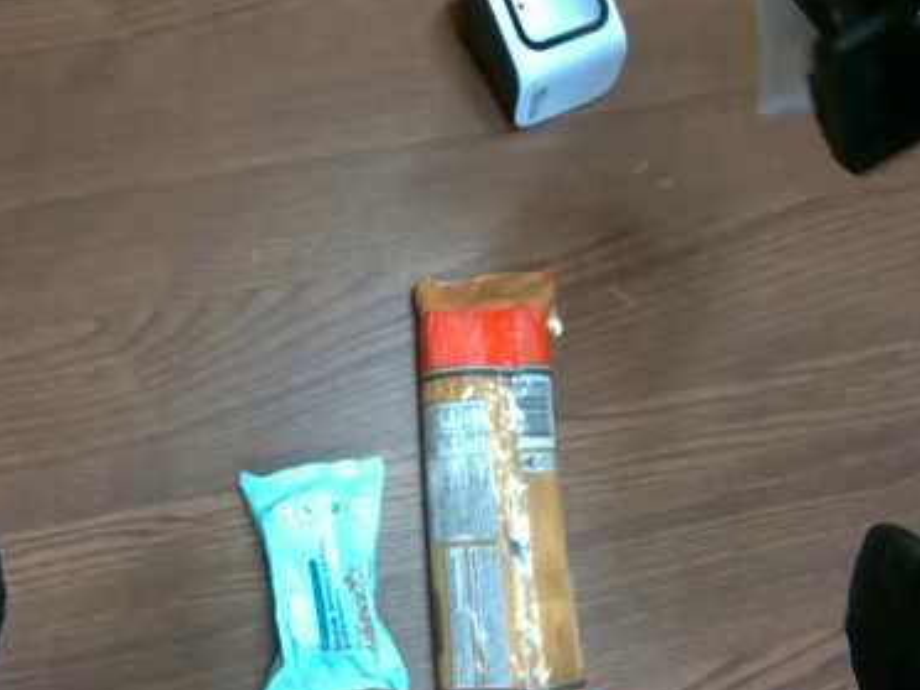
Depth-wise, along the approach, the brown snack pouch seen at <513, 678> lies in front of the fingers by 8.9 inches.
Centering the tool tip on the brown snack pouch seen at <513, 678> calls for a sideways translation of 2.1 inches right.
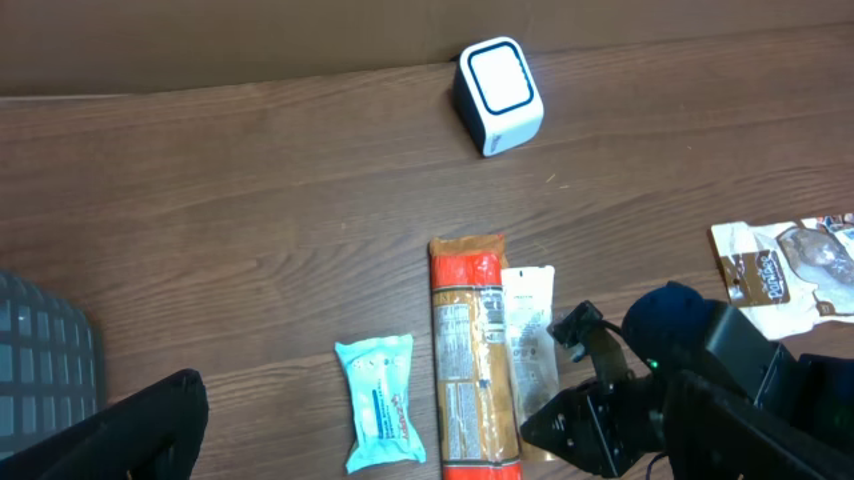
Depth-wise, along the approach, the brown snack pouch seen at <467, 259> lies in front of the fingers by 14.7 inches.
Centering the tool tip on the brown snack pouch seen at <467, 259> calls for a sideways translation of 1.8 inches right.
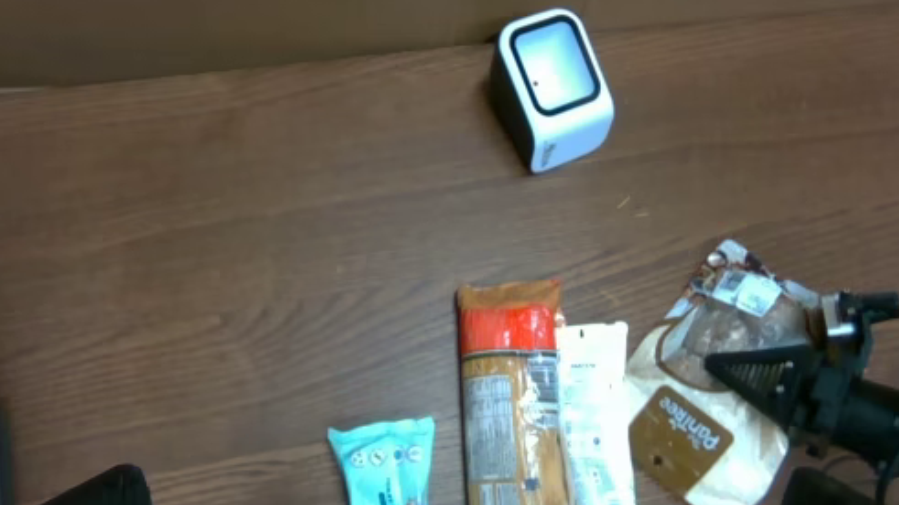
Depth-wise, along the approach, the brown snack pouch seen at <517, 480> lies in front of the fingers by 10.8 inches.
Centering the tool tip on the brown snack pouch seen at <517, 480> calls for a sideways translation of 1.8 inches right.
